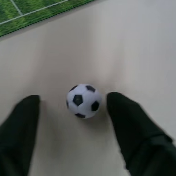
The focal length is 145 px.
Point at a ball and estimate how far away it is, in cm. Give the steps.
Pixel: (83, 101)
Opposite edges: (70, 90), (97, 111)
Span in the image = sqrt((97 - 70)^2 + (111 - 90)^2) = 34 px
Physical span ≈ 2.3 cm
Distance = focal length * physical span / span in the image = 145 * 2.3 / 34 = 9.8 cm
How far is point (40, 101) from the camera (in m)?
0.112
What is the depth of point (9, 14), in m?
0.133
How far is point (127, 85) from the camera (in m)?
0.124
